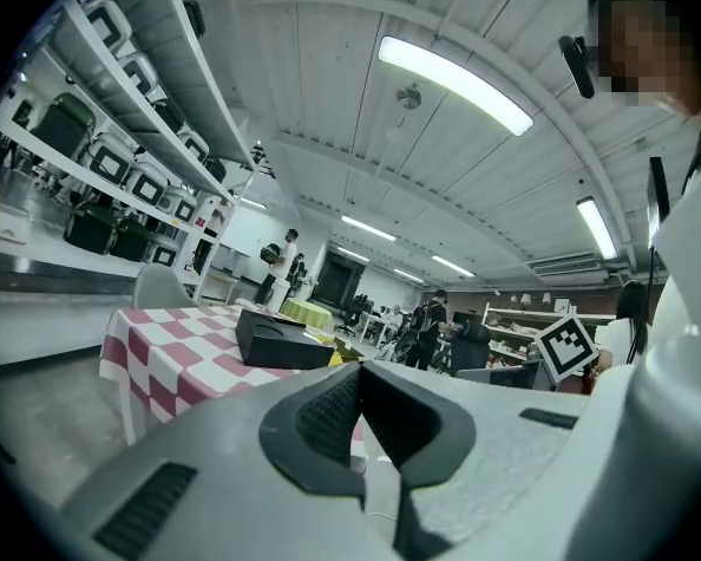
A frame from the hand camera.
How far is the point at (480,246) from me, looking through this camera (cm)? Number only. 319.9
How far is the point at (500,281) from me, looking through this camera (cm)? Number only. 391.1
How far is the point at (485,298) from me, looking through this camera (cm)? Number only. 422.7
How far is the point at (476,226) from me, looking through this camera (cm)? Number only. 249.7
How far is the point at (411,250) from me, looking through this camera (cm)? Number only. 470.3
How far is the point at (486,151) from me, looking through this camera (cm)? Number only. 138.5
